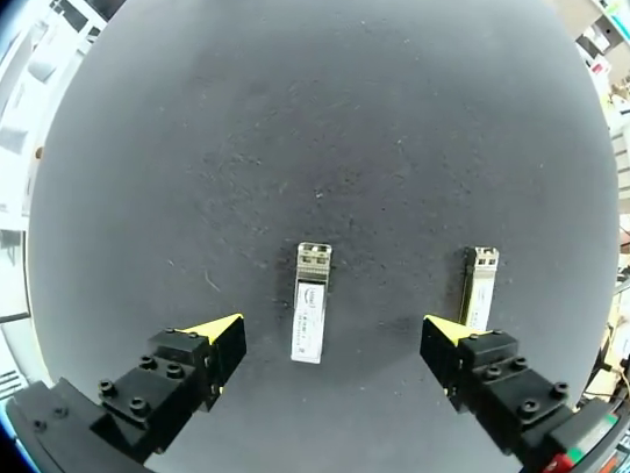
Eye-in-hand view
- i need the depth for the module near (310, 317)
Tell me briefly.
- The module near (310, 317) sits about 4.0 in away.
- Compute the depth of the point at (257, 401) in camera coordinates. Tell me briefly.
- It's about 4.2 in away.
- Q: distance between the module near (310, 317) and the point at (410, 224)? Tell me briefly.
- Somewhere around 2.4 in.
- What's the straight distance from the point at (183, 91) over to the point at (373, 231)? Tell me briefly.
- Roughly 5.8 in in a straight line.
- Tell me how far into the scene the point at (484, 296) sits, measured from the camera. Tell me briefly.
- The point at (484, 296) sits about 3.8 in away.
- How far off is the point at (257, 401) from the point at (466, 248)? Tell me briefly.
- About 5.3 in.
